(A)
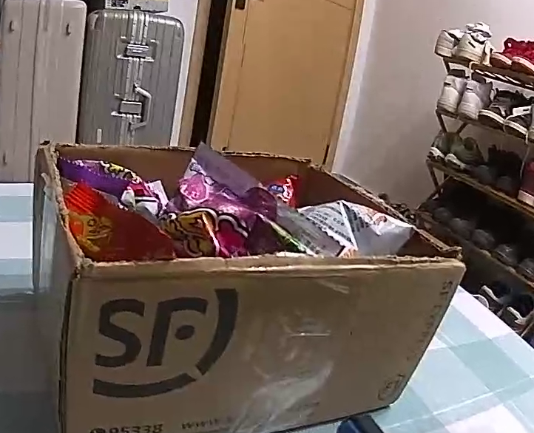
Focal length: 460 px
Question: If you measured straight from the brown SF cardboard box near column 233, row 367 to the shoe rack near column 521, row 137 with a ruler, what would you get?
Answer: ~1.97 m

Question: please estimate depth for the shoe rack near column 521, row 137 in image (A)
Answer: ~1.74 m

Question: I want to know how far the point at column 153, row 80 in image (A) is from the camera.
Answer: ~1.73 m

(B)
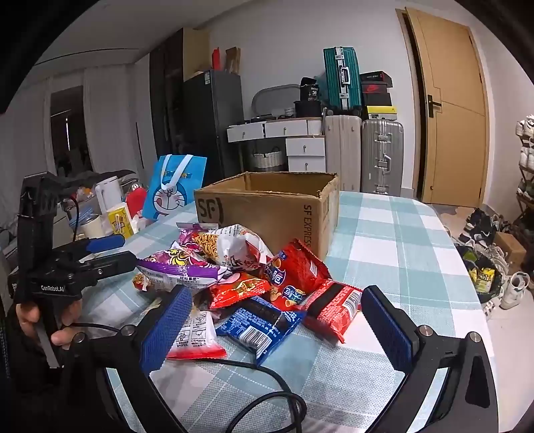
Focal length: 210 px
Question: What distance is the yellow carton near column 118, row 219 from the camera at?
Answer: ~0.55 m

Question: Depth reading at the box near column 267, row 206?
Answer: ~0.28 m

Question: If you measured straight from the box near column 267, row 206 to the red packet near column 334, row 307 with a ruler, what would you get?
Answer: ~0.15 m

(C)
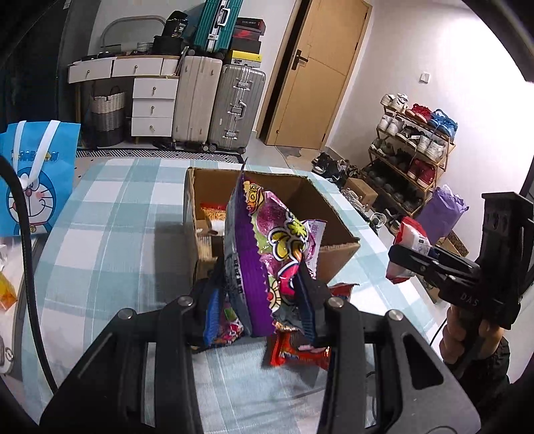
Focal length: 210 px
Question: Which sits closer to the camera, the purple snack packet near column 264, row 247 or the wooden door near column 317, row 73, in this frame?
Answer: the purple snack packet

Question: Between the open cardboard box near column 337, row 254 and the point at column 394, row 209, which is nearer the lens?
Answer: the open cardboard box near column 337, row 254

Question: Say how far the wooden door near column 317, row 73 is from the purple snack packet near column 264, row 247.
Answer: ~2.79 m

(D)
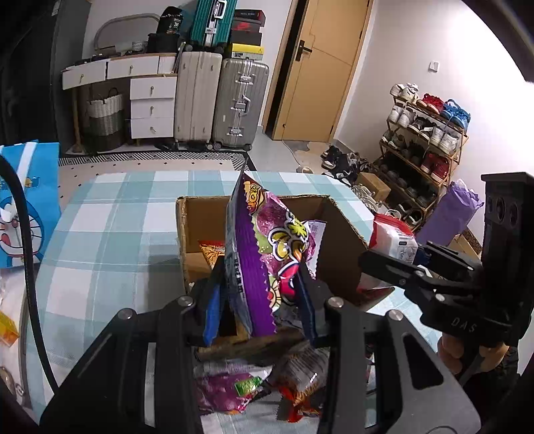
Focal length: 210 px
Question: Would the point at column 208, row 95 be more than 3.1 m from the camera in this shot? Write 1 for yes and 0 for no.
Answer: 0

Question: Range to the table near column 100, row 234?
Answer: ~0.30 m

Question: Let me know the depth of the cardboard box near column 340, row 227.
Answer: ~0.29 m

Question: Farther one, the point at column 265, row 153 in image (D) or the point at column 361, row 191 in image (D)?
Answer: the point at column 265, row 153 in image (D)

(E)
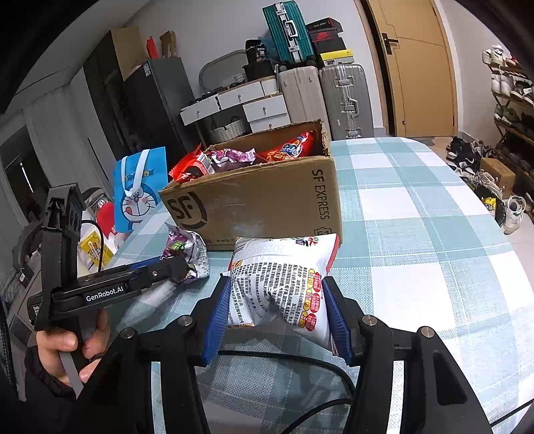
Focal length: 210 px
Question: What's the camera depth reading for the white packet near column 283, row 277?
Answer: ~0.10 m

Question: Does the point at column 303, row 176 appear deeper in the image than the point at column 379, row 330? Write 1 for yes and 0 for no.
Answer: 1

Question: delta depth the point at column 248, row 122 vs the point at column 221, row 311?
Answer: ~1.61 m

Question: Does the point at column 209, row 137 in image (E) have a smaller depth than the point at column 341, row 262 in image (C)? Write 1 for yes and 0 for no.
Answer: 0

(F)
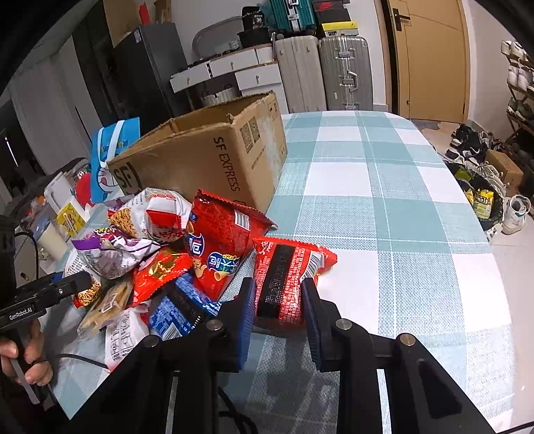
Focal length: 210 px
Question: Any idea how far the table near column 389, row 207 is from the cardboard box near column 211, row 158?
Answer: ~0.20 m

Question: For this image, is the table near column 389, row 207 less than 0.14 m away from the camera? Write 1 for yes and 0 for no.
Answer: 0

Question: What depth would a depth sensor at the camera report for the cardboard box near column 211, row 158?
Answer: ~0.19 m

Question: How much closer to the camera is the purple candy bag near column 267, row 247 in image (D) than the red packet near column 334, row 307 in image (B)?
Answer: 0.10 m

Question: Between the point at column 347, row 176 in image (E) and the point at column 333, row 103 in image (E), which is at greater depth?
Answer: the point at column 333, row 103 in image (E)

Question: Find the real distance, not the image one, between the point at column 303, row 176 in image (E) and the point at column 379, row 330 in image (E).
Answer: ~0.15 m

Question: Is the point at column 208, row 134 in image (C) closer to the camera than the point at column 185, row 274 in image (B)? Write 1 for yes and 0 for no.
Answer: 0

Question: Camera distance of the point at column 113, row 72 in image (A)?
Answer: ~1.70 m

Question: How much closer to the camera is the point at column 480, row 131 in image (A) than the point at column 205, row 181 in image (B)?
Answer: 0.34 m

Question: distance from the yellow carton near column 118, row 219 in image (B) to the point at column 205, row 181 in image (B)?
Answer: ~2.04 m

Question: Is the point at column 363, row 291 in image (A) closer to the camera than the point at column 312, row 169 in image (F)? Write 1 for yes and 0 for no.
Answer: 1

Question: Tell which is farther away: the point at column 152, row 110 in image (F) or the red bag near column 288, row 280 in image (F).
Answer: the point at column 152, row 110 in image (F)

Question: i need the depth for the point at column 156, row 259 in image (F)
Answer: ~0.18 m

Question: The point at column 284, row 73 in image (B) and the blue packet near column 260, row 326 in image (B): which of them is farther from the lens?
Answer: the point at column 284, row 73 in image (B)

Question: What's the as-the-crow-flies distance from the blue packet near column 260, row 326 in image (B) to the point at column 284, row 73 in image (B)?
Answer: ~2.61 m

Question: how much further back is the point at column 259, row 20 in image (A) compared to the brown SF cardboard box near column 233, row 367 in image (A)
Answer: ~2.30 m

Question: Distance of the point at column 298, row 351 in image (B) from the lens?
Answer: ~0.18 m

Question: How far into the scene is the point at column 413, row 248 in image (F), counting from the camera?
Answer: ~0.17 m

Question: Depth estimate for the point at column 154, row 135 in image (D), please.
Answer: ~1.68 m

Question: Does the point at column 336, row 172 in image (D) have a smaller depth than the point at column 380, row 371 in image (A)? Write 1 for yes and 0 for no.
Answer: 0

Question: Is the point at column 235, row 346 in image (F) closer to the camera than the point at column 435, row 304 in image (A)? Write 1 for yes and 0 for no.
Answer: 1

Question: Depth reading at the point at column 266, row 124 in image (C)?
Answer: ~2.53 m

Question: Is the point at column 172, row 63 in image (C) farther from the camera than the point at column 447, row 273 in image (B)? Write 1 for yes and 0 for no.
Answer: 1

